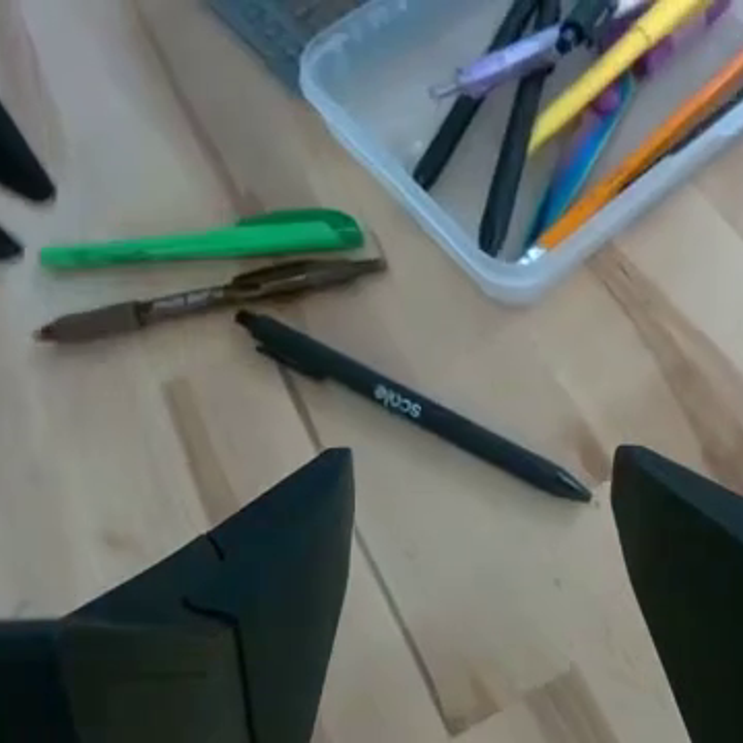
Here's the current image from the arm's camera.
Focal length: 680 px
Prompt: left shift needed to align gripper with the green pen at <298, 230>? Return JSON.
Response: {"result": true}

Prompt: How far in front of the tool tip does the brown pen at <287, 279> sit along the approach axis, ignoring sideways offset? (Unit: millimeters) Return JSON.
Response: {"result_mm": 163}

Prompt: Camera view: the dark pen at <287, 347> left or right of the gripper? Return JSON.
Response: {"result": "left"}

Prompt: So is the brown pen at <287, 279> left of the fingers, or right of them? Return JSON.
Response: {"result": "left"}

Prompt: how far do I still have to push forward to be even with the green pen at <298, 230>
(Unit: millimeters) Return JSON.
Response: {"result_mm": 171}

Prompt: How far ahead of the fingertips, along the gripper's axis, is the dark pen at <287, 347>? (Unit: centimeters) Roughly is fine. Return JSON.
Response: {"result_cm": 14}

